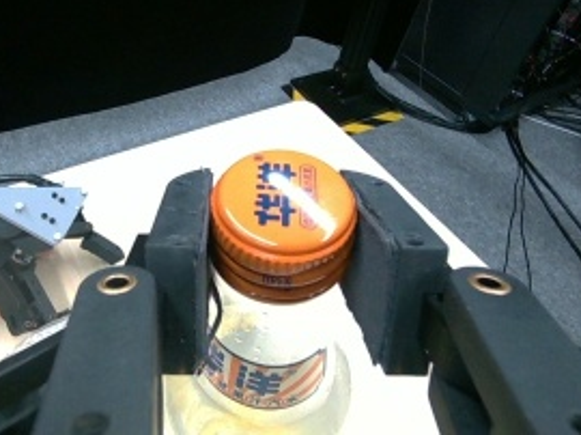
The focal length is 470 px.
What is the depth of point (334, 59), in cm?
184.8
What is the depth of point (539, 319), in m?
0.061
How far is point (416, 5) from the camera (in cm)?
167.2
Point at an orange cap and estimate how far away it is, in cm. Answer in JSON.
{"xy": [282, 199], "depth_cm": 8.8}
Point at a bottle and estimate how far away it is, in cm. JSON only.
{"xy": [282, 356], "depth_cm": 9.3}
